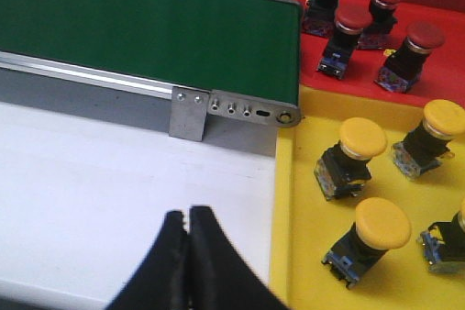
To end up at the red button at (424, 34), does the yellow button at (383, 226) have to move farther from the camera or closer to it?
farther
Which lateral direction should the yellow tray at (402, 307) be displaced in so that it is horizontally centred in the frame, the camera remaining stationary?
left
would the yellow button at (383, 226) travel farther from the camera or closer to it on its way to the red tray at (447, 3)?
farther
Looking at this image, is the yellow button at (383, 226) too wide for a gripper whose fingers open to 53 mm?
no
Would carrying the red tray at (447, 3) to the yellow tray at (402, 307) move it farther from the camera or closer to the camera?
closer
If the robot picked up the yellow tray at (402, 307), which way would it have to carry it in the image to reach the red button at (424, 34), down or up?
up
